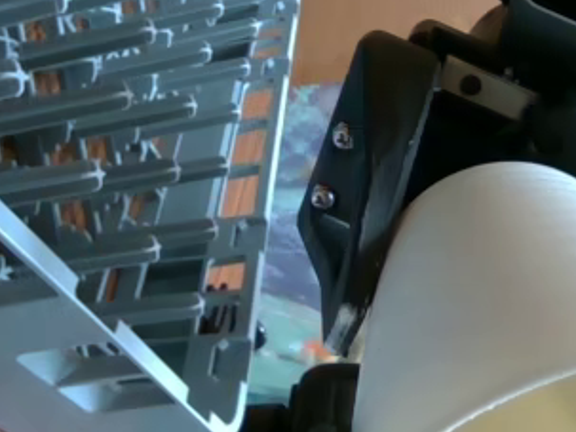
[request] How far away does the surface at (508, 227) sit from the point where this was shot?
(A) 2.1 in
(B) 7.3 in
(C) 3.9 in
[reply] (C) 3.9 in
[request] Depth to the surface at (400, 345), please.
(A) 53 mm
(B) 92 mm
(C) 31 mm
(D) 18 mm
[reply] (B) 92 mm
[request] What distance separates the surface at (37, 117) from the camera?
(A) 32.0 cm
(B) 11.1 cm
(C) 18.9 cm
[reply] (A) 32.0 cm
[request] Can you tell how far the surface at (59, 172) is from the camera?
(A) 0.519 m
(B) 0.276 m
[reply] (B) 0.276 m
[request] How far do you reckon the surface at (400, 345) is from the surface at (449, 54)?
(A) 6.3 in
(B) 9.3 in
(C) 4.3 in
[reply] (C) 4.3 in
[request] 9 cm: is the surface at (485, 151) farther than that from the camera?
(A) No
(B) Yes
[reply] (B) Yes
